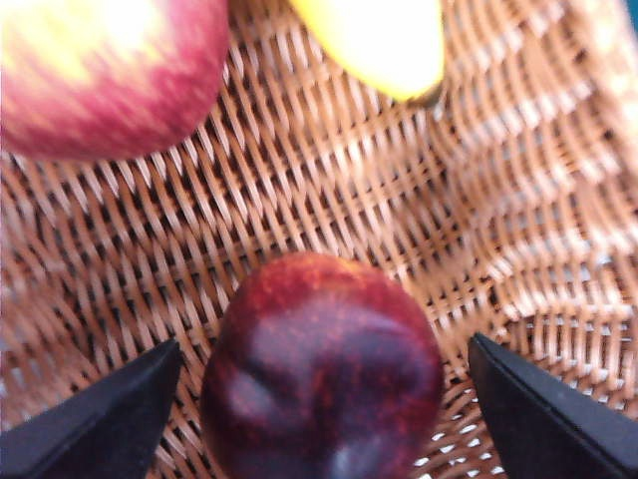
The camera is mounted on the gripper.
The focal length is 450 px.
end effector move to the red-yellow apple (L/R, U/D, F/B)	Left: 44 millimeters, up: 71 millimeters and back: 13 millimeters.
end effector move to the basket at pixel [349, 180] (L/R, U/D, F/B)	Right: 7 millimeters, up: 36 millimeters and forward: 46 millimeters.
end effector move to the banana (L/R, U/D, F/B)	Right: 15 millimeters, up: 78 millimeters and forward: 28 millimeters.
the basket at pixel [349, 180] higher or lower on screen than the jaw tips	Higher.
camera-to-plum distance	92 millimeters.
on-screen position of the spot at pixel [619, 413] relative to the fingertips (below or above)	Below.
